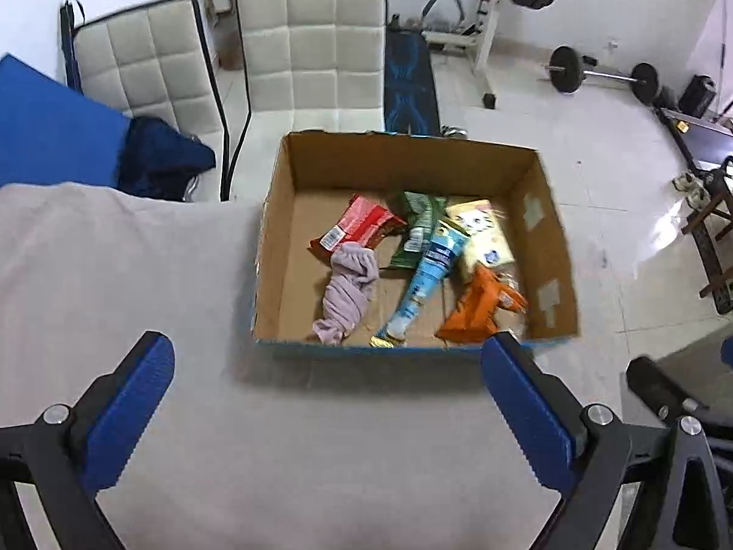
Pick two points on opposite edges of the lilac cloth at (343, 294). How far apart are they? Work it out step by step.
Physical span ≈ 5.0 cm
Endpoints: (326, 289), (369, 301)
Span in pixels = √((369 - 326)² + (301 - 289)²) = 45 px
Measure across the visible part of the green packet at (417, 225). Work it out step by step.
Physical span ≈ 9.9 cm
Endpoints: (412, 269), (421, 193)
Span in pixels = √((421 - 412)² + (269 - 193)²) = 77 px
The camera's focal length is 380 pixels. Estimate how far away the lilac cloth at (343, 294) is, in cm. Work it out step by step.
Distance = focal length × physical span / span in pixels = 380 × 5.0 / 45 = 42.2 cm
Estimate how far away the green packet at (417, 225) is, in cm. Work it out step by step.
Distance = focal length × physical span / span in pixels = 380 × 9.9 / 77 = 48.9 cm
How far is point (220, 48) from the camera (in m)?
1.91
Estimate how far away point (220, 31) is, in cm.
182.7
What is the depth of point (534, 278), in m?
0.43
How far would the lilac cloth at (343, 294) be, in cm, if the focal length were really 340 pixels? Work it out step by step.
Distance = focal length × physical span / span in pixels = 340 × 5.0 / 45 = 37.8 cm
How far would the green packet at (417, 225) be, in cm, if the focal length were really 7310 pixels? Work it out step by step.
Distance = focal length × physical span / span in pixels = 7310 × 9.9 / 77 = 939.9 cm
